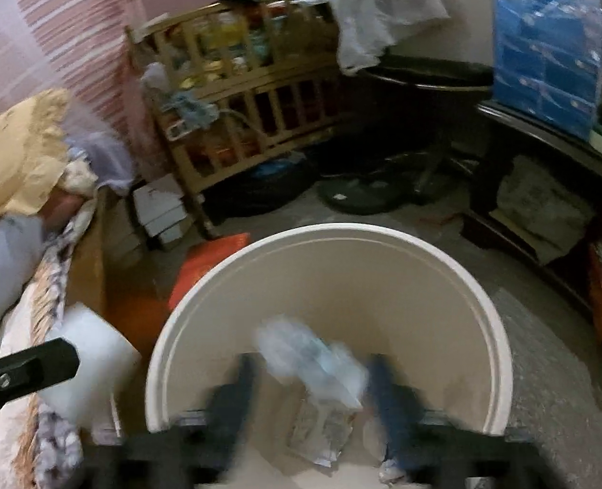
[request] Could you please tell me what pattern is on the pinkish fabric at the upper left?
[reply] It has reddish and pale stripes.
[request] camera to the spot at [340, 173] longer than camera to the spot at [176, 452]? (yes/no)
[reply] yes
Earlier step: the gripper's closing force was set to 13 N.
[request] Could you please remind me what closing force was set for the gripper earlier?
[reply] The closing force was set to 13 N.
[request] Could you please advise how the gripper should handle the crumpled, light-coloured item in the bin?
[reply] Pinch it gently, then lift slowly.
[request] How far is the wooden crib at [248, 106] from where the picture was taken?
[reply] about 36.3 inches
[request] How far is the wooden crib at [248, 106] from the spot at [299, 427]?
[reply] about 37.0 inches
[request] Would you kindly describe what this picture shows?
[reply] A gripper reaches into a large cream-coloured bin holding a few light-coloured bits of litter, in a cluttered room with a slatted wooden frame full of items, a dark stand with blue boxes and a pile of fabrics.
